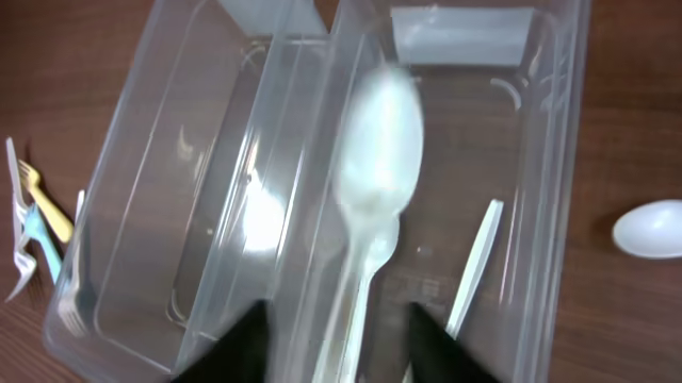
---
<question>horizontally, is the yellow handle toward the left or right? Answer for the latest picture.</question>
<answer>left</answer>
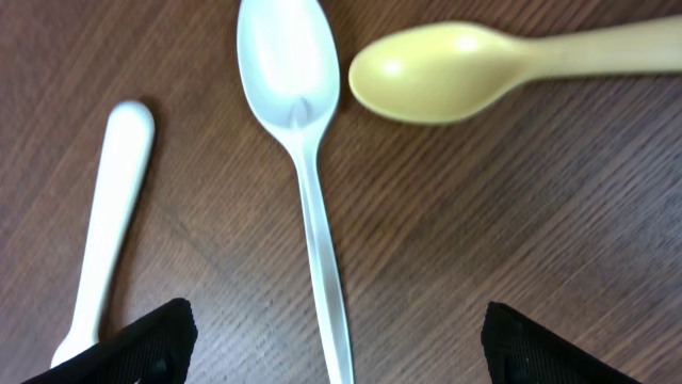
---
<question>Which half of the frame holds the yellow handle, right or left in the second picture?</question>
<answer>right</answer>
